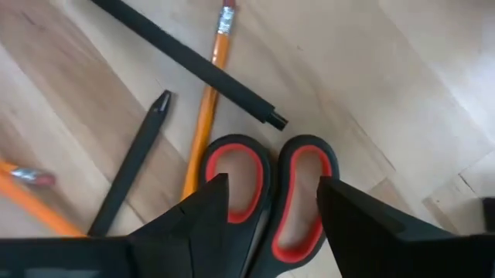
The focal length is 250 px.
Operator: Does the hand have to go higher or lower in its camera image to point at the adjacent scissors?
Robot: down
Operator: If the hand keeps moving straight where it points, how far until the fingertips are level with the orange pencil near (18,195), in cm? Round it. Number only.
Robot: 2
Operator: What translation, sideways and vertical only, points the jaws at the orange pencil near (18,195), in cm? Round it.
Robot: left: 14, down: 2
